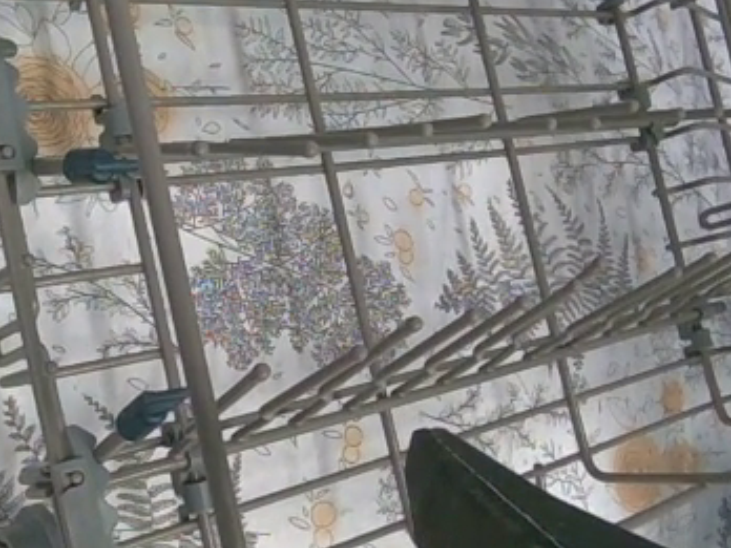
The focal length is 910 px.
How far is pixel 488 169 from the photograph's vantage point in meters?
0.479

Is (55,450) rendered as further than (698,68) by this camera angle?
No

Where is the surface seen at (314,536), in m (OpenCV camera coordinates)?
(-0.022, 0.108, 0.369)

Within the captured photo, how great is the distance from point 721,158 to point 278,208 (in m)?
0.355

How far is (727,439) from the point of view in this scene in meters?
0.574

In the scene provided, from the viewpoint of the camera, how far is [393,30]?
45.2 centimetres

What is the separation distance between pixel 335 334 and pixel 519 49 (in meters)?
0.210

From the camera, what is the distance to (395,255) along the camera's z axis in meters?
0.427

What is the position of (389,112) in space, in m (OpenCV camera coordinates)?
(0.009, -0.076, 0.440)

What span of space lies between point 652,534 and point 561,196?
0.620 ft

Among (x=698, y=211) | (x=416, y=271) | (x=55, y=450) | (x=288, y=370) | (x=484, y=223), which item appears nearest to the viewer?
(x=55, y=450)

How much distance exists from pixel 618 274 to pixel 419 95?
0.166 m

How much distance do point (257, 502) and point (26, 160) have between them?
179 millimetres

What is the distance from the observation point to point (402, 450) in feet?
1.342

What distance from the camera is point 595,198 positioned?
0.531m

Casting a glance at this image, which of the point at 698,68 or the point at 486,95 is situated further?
the point at 698,68

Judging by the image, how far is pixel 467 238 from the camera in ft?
1.507

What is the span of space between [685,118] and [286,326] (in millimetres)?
325

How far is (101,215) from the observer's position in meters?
0.333

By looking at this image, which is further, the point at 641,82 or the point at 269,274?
the point at 641,82

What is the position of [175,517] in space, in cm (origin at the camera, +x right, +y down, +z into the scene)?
(-7.2, 9.2, 32.9)

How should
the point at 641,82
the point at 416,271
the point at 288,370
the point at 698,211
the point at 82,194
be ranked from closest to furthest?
1. the point at 82,194
2. the point at 288,370
3. the point at 416,271
4. the point at 641,82
5. the point at 698,211

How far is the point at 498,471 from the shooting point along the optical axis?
123 mm
